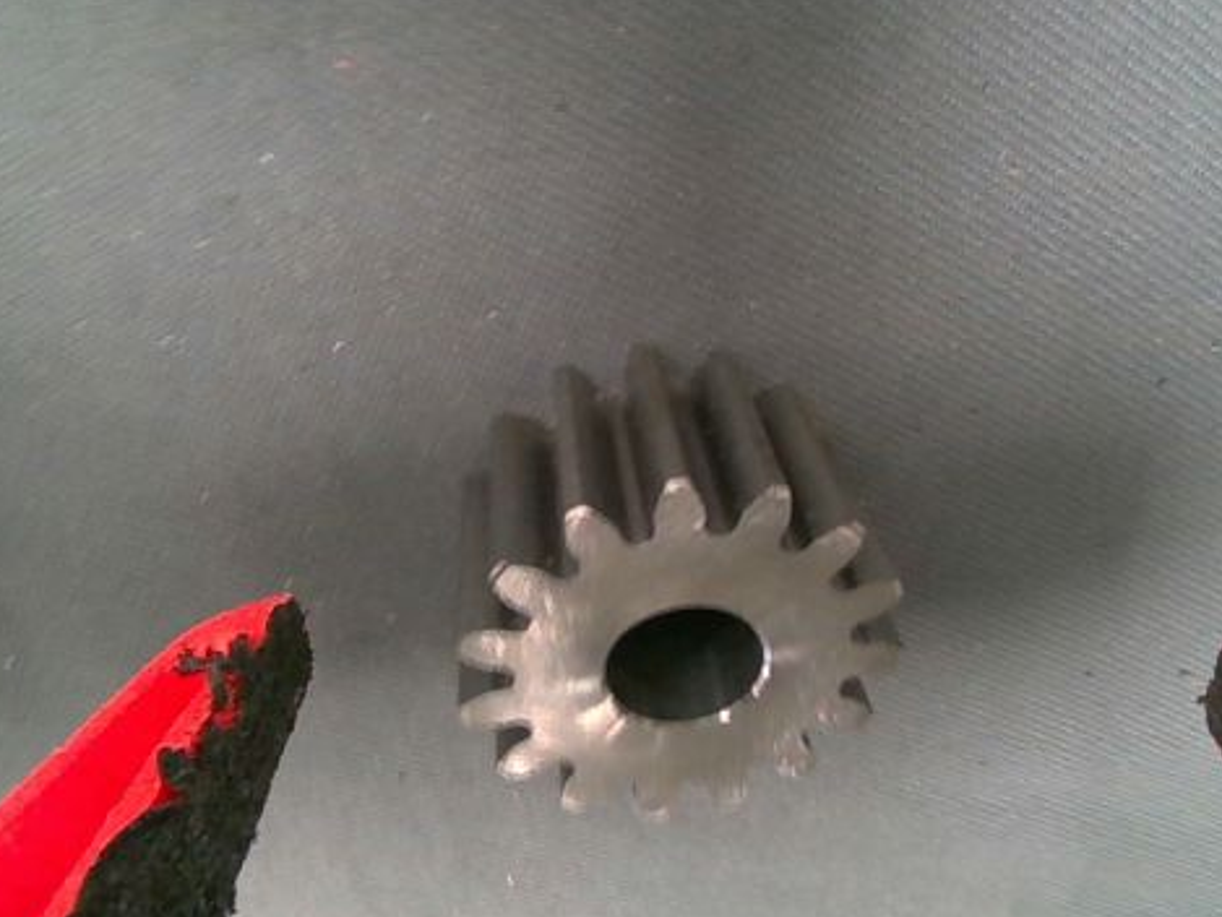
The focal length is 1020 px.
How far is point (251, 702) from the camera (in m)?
0.086
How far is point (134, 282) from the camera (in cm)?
9.5
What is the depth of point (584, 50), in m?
0.089
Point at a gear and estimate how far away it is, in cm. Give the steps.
Pixel: (663, 649)
Endpoints: (471, 574), (900, 596)
Size in the image = sqrt((900 - 471)**2 + (596 - 574)**2) = 430 px
Real size ~ 4.0 cm
Distance = focal length * real size / size in the image = 1020 * 4.0 / 430 = 9.5 cm
